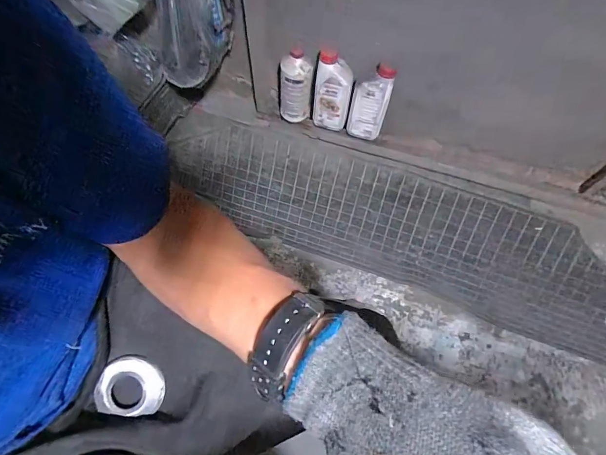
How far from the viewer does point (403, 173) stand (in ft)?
3.49

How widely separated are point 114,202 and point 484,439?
0.28 meters

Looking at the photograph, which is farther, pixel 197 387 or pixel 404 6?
pixel 404 6

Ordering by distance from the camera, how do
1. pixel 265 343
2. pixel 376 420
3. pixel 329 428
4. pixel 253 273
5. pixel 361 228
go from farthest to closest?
pixel 361 228
pixel 253 273
pixel 265 343
pixel 329 428
pixel 376 420

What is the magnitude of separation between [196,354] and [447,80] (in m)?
0.91

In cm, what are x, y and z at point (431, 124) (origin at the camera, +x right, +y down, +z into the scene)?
(37.7, -30.3, 106.3)

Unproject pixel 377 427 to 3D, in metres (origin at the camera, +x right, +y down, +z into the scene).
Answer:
(0.032, 0.087, 0.158)

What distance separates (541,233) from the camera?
1006 mm

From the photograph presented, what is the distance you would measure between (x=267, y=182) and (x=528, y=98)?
71.4 cm

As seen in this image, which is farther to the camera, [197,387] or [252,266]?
[197,387]

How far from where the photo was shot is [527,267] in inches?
37.97

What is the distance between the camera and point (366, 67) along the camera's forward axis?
1004 millimetres

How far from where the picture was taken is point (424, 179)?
41.88 inches

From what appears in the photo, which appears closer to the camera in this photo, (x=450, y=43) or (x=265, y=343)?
(x=265, y=343)

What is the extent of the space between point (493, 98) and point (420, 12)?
0.968ft

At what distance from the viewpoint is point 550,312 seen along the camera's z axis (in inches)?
35.85

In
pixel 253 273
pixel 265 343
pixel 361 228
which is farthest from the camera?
pixel 361 228

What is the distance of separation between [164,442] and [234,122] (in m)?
0.99

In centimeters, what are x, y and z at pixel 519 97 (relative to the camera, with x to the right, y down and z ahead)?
(54.2, -32.7, 90.3)

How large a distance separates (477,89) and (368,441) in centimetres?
99.4

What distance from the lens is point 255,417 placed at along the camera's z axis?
0.36 m

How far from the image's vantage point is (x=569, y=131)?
920mm

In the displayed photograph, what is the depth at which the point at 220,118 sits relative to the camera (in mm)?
1171
